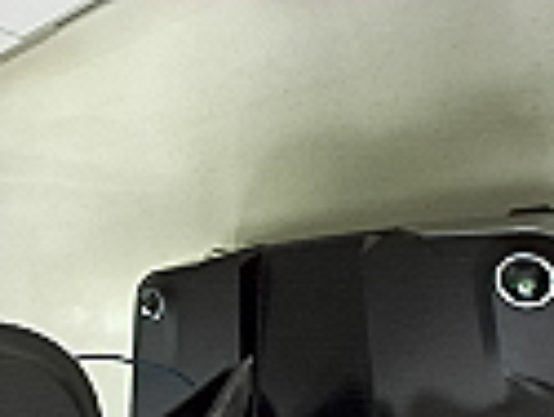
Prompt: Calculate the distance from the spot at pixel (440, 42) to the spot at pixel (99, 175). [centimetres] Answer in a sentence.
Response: Measured in 3D, the distance from the spot at pixel (440, 42) to the spot at pixel (99, 175) is 98 centimetres.

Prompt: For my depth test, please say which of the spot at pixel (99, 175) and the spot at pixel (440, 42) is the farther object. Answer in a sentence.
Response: For the spot at pixel (99, 175) versus the spot at pixel (440, 42), the deeper object is the spot at pixel (99, 175).

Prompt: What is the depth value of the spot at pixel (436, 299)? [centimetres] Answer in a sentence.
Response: Seen from the camera, the spot at pixel (436, 299) lies at a depth of 42 centimetres.

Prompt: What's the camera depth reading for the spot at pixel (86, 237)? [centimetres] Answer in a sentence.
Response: The scene depth at the spot at pixel (86, 237) is 124 centimetres.

